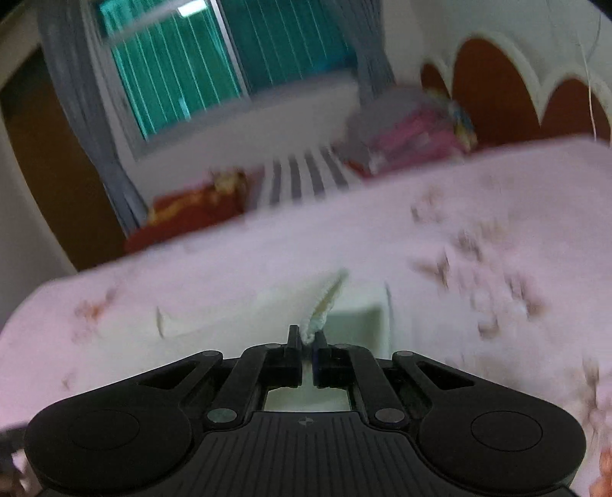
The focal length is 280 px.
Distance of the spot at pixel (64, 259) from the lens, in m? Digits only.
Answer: 1.797
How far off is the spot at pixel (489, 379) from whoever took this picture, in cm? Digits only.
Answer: 17.4
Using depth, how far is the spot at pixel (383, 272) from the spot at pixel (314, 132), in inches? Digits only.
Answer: 61.6
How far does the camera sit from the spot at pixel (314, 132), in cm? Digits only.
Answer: 162.6
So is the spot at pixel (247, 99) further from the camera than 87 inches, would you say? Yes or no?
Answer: no
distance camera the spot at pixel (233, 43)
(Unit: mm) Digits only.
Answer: 1297
